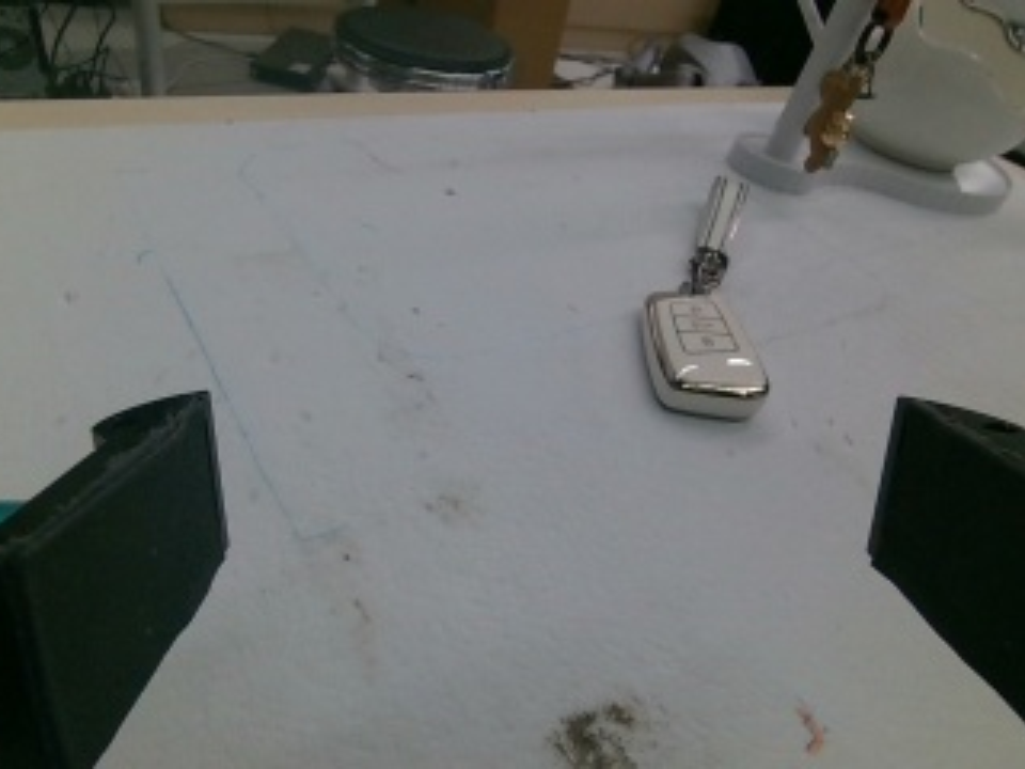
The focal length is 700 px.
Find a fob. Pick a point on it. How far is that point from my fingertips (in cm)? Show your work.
Where the fingertips would meet: at (536, 430), depth ≈ 11.4 cm
Fob: at (709, 382), depth ≈ 24.6 cm
Forward = object depth - fingertip depth = 24.6 - 11.4 = 13.2 cm
Right of the fingertips ≈ 7.2 cm
Down from the fingertips ≈ -0.8 cm
Straight-line distance = √(forward² + right² + down²) = √(13.2² + 7.2² + (-0.8)²) = 15.1 cm
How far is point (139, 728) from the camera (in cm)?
14.2
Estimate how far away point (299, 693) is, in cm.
15.4
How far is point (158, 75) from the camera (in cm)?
165.5
